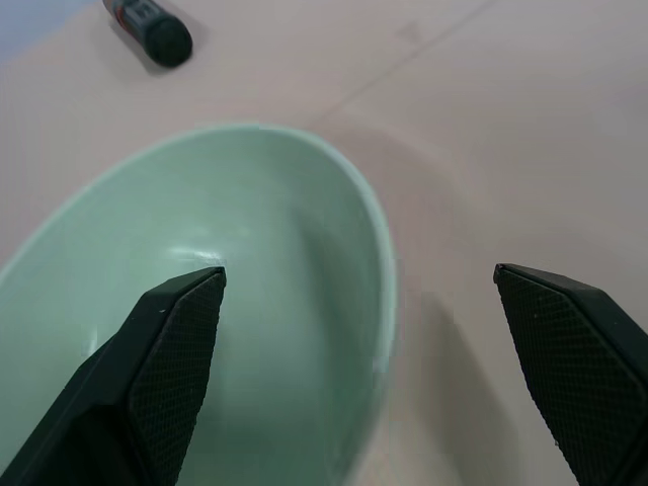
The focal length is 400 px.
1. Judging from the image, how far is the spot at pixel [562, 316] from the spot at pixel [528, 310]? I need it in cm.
1.4
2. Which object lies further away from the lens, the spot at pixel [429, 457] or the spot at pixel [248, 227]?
spot at pixel [248, 227]
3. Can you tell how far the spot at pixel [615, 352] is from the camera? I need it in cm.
6.2
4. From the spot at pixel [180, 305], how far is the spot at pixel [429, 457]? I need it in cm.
8.6
